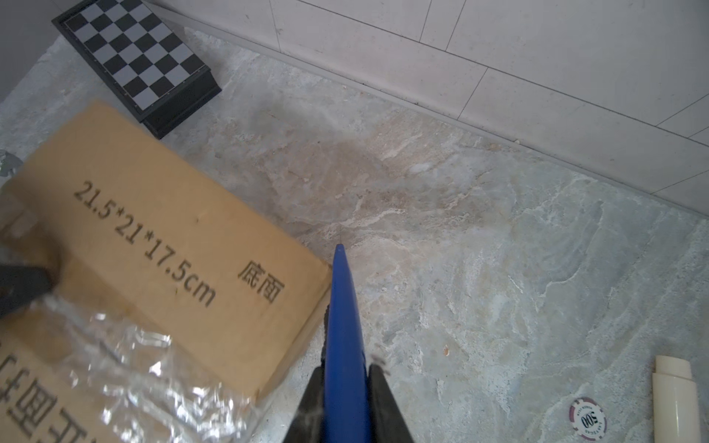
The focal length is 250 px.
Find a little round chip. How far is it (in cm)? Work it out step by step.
Pixel: (587, 416)
Opposite edges: (573, 426), (603, 412)
Apparent span = sqrt((603 - 573)**2 + (426 - 412)**2) = 33 px
Actual span ~ 4.0 cm
Distance from the camera = focal length * actual span / apparent span = 250 * 4.0 / 33 = 30.3 cm
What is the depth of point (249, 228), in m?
0.16
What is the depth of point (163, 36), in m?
0.39
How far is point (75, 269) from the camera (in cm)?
15.0
